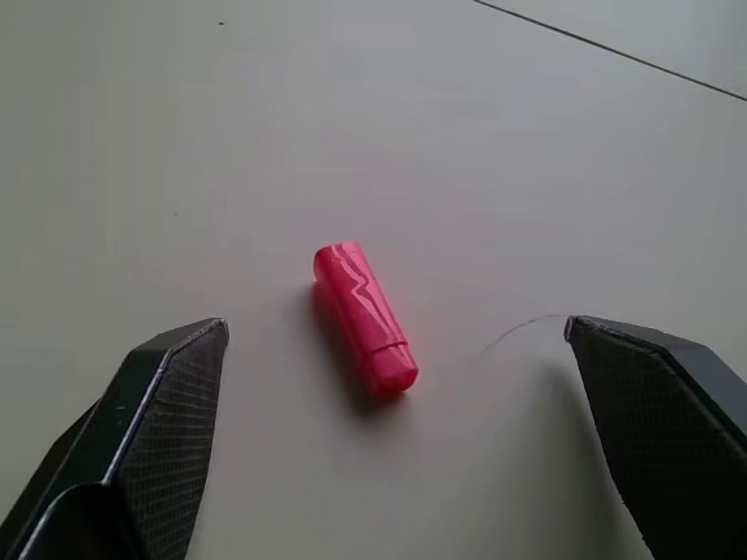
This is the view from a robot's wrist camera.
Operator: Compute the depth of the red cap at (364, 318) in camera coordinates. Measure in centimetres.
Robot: 9.9 centimetres.
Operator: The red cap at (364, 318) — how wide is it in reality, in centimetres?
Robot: About 1.1 centimetres, judging by the image.
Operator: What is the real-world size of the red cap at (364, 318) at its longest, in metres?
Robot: My estimate is 0.034 metres.
